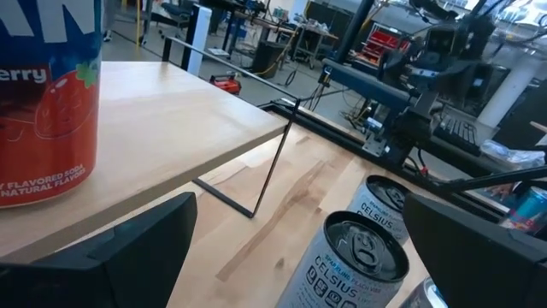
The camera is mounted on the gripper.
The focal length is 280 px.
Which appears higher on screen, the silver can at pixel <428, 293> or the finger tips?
the finger tips
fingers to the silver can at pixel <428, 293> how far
~13.5 cm
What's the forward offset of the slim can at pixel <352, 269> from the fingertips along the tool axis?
~1.8 cm
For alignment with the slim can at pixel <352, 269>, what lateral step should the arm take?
right: 3.0 cm
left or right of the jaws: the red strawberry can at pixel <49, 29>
left
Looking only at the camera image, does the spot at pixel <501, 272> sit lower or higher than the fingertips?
lower
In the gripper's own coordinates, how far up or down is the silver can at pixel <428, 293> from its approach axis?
down: 9.1 cm
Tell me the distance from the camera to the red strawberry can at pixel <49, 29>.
~9.2 cm
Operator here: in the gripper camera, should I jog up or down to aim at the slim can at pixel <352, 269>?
down
